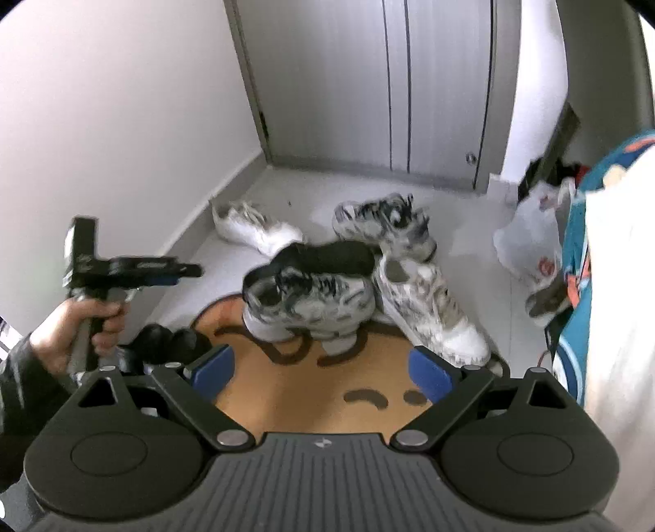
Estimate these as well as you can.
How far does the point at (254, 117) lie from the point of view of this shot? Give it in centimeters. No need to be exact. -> 89 centimeters
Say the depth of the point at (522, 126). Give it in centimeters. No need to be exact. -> 58 centimeters
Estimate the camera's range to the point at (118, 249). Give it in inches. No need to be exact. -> 22 inches
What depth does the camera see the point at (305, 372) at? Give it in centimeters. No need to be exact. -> 54 centimeters
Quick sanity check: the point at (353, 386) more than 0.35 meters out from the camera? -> yes
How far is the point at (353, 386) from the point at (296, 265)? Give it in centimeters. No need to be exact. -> 24 centimeters
